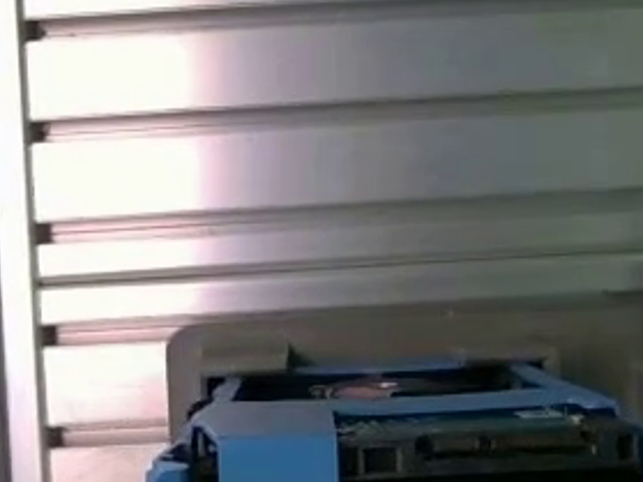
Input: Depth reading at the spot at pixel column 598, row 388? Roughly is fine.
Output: The estimated depth of the spot at pixel column 598, row 388 from the camera is 350 millimeters.
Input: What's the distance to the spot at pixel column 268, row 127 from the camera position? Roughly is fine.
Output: From the lens, the spot at pixel column 268, row 127 is about 356 millimeters away.
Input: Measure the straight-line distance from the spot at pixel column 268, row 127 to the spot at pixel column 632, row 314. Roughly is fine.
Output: The spot at pixel column 268, row 127 and the spot at pixel column 632, row 314 are 159 millimeters apart.
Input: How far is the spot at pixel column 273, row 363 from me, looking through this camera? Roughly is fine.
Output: From the lens, the spot at pixel column 273, row 363 is about 320 millimeters away.
